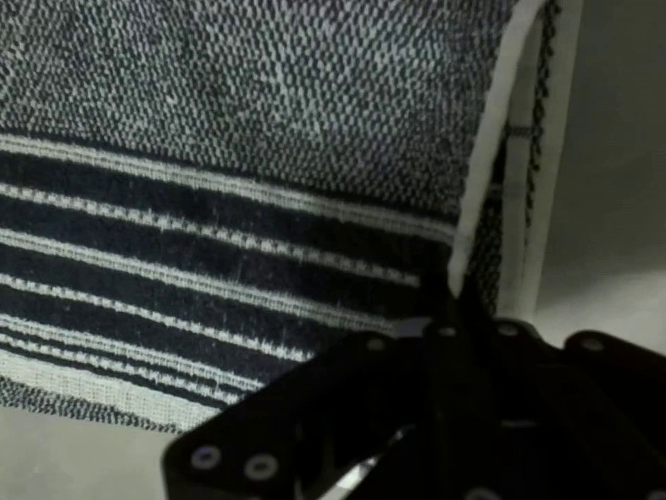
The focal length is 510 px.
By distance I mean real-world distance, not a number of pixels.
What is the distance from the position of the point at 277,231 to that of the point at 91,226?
2.98 inches

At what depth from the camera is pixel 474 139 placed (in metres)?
0.152

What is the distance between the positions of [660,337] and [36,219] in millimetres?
250

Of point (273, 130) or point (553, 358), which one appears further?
point (273, 130)

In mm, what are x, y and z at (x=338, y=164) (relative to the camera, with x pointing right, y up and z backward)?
(2, 28, -167)

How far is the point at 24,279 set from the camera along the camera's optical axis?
217mm

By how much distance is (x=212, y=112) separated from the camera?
173 millimetres

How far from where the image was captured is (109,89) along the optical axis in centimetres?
18.2

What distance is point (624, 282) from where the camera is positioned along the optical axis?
0.635 ft

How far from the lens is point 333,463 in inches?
4.32

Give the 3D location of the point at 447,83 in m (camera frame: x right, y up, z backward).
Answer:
(0.034, 0.050, -0.151)

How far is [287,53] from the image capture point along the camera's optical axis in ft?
0.528

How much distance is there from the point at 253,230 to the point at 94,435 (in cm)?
14.8

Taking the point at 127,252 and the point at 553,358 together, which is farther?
the point at 127,252

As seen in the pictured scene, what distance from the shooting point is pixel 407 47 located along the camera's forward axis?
152mm

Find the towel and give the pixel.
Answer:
[226, 83]

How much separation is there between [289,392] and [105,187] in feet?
0.419

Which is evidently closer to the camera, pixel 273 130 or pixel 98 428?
pixel 273 130
